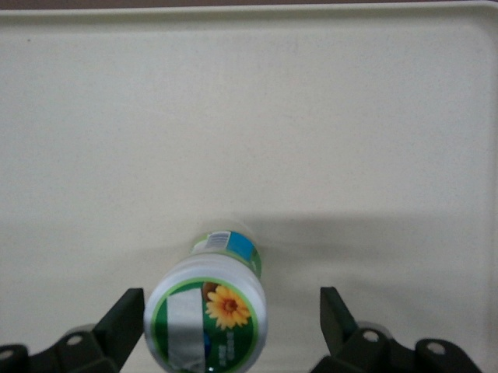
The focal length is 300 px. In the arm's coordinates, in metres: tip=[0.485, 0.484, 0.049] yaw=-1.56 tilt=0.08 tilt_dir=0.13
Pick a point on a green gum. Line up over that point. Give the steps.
Green gum: at (208, 313)
Going straight down, the gripper lands at: (233, 289)
Error right in the picture ≈ -0.009 m
Error up in the picture ≈ -0.001 m
Picture right, in the arm's axes = (cos(yaw), sin(yaw)) = (cos(-1.56), sin(-1.56)) = (0.011, -1.000)
Picture up, in the arm's axes = (-sin(yaw), cos(yaw)) = (1.000, 0.011)
Move = error right × picture right + error up × picture up = -0.009 × (0.011, -1.000) + (-0.001) × (1.000, 0.011) = (-0.001, 0.009) m
Goal = tip + move = (0.485, 0.484) + (-0.001, 0.009) = (0.484, 0.493) m
Length of the move = √((-0.001)² + 0.009²) = 0.009 m
Lined up before moving (within 0.02 m)? 0.009 < 0.02, so yes
